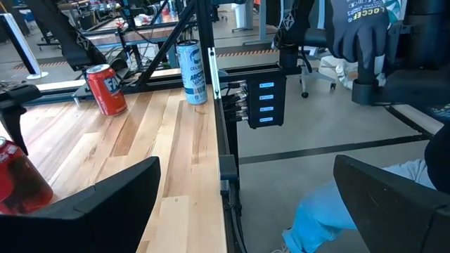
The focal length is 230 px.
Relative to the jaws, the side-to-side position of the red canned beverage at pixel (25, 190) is 31.4 centimetres to the left.
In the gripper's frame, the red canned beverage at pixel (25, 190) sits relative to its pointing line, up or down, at 14.8 centimetres down.
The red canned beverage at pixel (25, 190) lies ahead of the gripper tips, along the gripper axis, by 18.9 centimetres.
